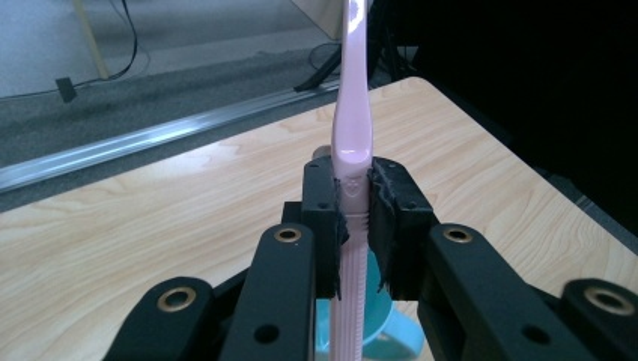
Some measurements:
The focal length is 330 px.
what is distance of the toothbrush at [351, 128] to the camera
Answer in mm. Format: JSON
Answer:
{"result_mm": 102}
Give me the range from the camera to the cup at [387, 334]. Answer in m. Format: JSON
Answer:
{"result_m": 0.20}
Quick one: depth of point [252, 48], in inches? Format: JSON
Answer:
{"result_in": 68}
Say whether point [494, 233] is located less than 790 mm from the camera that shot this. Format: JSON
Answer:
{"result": true}
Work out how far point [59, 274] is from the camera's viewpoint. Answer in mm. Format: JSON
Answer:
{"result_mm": 265}
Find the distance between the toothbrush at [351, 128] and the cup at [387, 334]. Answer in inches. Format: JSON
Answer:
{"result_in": 6}
